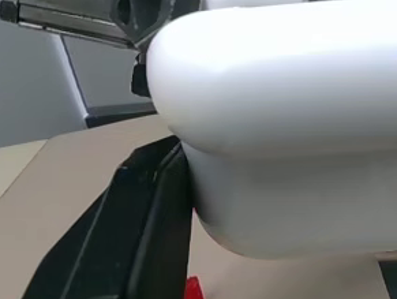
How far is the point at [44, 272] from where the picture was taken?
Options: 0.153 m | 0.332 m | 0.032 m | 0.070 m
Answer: 0.070 m
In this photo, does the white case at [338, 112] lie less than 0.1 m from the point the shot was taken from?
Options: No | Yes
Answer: Yes
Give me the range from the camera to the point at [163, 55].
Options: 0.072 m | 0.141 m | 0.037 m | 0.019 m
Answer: 0.072 m
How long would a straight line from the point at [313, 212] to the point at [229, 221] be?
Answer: 0.014 m
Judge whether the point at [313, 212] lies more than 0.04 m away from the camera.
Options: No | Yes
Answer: Yes
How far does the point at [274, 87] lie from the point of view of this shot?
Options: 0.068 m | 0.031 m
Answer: 0.068 m
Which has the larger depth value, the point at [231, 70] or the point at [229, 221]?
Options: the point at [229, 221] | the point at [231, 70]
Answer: the point at [229, 221]
